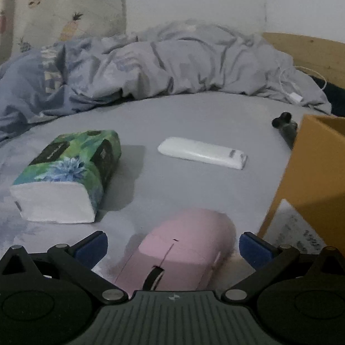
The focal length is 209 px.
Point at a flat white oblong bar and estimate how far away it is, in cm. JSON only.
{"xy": [203, 153], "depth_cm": 27.6}
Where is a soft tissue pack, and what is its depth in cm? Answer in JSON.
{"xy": [69, 175], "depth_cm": 16.1}
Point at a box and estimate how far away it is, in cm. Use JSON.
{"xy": [336, 173], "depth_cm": 7.9}
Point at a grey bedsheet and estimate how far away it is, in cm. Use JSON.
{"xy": [197, 120], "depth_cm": 42.6}
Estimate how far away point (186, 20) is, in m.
0.795
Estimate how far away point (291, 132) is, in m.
0.333
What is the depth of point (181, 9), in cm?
85.8
